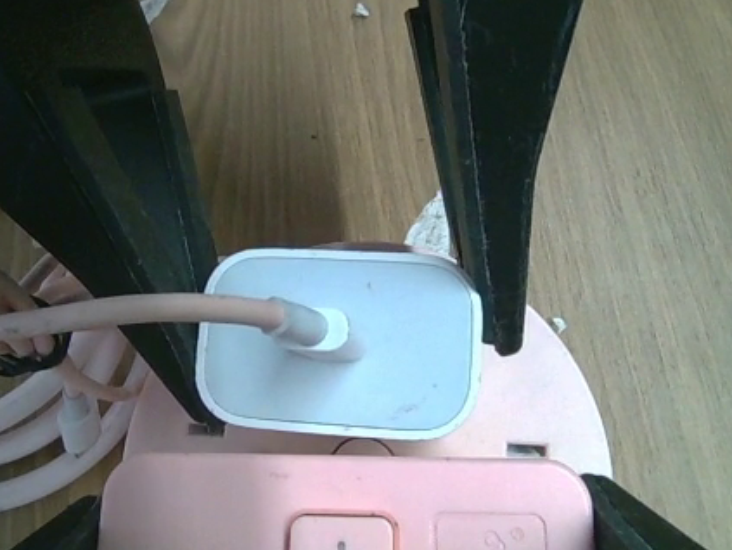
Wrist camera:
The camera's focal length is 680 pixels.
(1) How far away from the viewer does pixel (225, 248) sit?
Solution: Roughly 7.3 inches.
(2) How far away from the viewer does pixel (89, 175) sit?
Solution: Roughly 3.4 inches.
(3) How far away from the viewer does pixel (481, 101) sit?
Solution: Roughly 3.3 inches.
(4) How far away from the viewer does pixel (540, 104) sit?
Solution: Roughly 3.3 inches.
